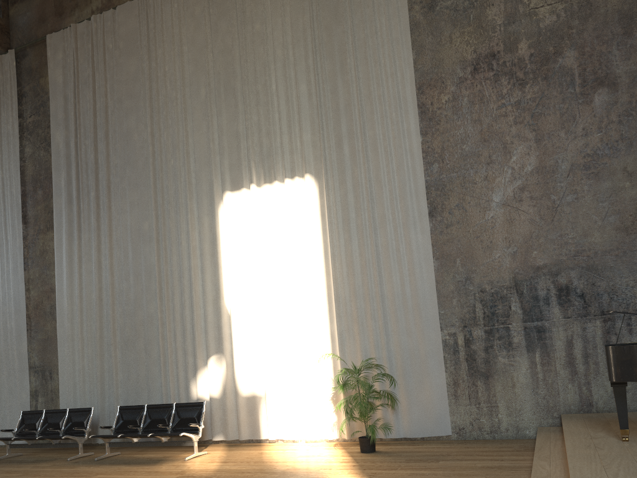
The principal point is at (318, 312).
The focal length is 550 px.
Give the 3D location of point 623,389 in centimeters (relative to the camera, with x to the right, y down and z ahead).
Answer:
(296, 74, 532)

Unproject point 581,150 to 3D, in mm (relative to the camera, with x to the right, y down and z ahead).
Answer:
(3692, -2278, 7662)

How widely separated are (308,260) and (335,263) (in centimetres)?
50

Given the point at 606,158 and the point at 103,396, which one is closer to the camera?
the point at 606,158

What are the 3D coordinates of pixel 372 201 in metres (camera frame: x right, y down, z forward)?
(0.86, -1.76, 8.67)

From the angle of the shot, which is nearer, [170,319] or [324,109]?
[324,109]

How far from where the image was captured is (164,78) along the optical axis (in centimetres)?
1038

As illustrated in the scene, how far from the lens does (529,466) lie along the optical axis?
19.9 ft

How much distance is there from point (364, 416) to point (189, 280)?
4340mm

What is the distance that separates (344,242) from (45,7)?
9.02 meters

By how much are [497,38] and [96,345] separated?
8.82 meters

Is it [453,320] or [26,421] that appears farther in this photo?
[26,421]

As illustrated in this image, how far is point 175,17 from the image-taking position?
10361mm

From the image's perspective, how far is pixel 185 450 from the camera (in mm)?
9252

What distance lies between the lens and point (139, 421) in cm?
924

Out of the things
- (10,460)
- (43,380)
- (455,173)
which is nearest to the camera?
(455,173)

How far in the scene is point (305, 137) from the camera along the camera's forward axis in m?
9.15

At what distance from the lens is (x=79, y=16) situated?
1155 centimetres

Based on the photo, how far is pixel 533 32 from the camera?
26.2 ft

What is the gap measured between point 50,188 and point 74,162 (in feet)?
3.27

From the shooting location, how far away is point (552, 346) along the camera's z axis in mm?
7704

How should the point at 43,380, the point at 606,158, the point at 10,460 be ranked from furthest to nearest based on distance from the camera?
the point at 43,380, the point at 10,460, the point at 606,158

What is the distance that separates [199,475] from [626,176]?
696 cm
